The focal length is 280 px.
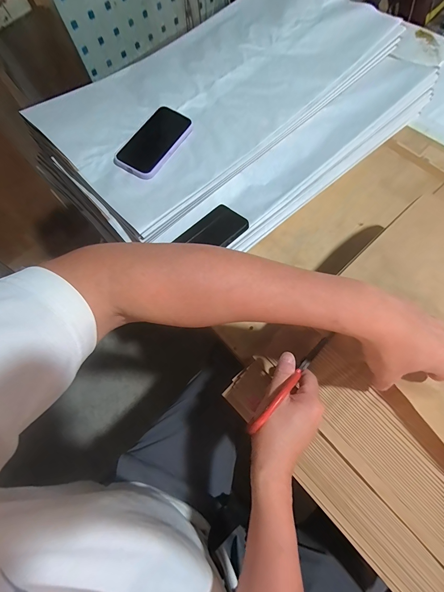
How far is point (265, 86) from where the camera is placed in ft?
1.815

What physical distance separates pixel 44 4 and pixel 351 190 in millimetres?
1107

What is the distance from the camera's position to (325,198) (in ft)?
1.948

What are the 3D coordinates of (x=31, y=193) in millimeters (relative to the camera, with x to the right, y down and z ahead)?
(-849, -459, 1267)

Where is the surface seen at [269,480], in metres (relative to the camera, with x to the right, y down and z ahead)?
(0.046, 0.181, 0.279)

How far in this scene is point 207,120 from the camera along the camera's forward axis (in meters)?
0.542

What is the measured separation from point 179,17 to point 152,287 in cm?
161.6

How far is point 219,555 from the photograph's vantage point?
0.396 m

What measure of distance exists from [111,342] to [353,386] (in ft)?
3.443

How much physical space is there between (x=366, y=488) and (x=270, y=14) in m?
0.908

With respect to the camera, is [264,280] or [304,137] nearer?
[264,280]

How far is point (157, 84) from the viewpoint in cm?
55.7

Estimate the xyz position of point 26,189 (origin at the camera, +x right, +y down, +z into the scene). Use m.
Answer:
(-0.862, -0.468, 1.253)

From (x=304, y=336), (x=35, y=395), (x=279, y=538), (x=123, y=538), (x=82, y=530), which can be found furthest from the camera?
(x=304, y=336)

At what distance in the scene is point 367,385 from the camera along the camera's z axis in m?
0.361

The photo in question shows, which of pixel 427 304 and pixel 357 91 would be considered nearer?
pixel 427 304

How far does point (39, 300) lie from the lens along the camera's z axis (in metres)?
0.190

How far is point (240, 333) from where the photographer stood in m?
0.488

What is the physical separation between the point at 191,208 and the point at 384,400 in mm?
411

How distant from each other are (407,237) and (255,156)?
0.293 m

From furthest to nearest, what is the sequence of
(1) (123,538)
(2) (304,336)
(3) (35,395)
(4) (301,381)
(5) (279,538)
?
(2) (304,336)
(4) (301,381)
(5) (279,538)
(1) (123,538)
(3) (35,395)

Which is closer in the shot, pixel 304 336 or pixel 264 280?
pixel 264 280

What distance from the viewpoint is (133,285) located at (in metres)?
0.217
